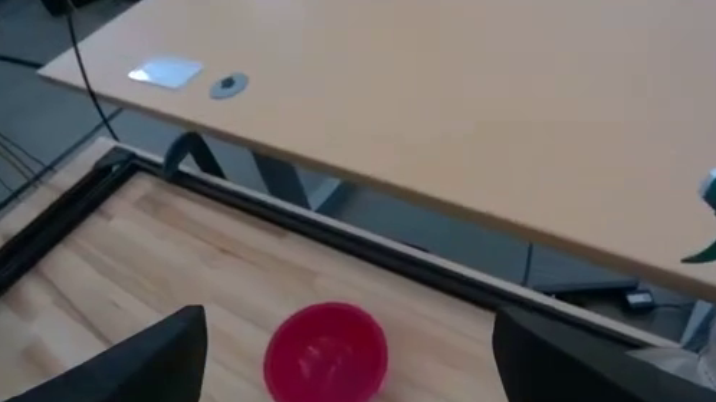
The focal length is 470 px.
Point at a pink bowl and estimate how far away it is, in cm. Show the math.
Location: (325, 359)
Opposite edges: (263, 361), (387, 361)
Size in pixels = 387 - 263 = 124 px
Real size ≈ 11.6 cm
Distance = focal length · real size / size in pixels = 470 · 11.6 / 124 = 44.0 cm
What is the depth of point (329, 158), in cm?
62.8
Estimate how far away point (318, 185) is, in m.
1.755
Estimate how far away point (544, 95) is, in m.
0.588
